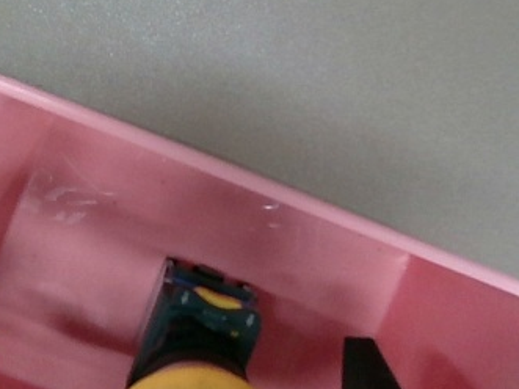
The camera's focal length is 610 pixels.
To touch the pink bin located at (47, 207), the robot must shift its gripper 1.6 inches left, 1.2 inches up and 1.4 inches forward.
